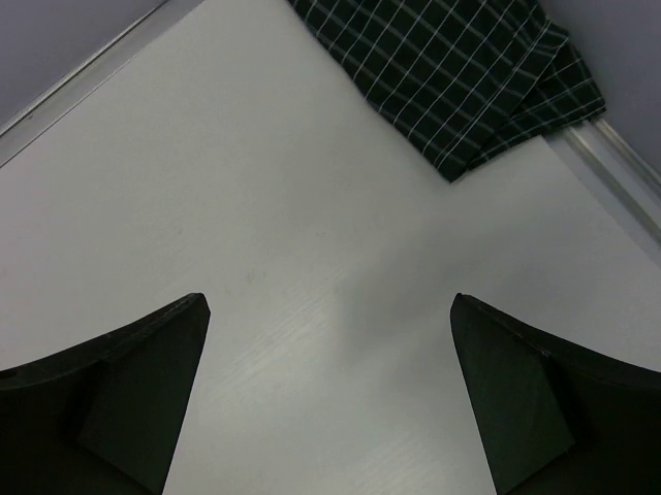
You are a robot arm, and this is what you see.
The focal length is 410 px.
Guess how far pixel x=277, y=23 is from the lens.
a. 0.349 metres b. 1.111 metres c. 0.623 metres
a. 0.349 metres
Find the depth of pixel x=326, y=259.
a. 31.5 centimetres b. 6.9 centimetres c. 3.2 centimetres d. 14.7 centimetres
a. 31.5 centimetres
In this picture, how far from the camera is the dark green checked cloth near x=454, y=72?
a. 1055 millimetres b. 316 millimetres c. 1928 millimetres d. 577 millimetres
b. 316 millimetres
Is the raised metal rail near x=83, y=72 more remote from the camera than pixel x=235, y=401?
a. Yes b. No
a. Yes
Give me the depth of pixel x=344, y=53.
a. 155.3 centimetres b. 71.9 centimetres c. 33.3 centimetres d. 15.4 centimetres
c. 33.3 centimetres
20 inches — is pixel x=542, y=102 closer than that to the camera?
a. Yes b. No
a. Yes
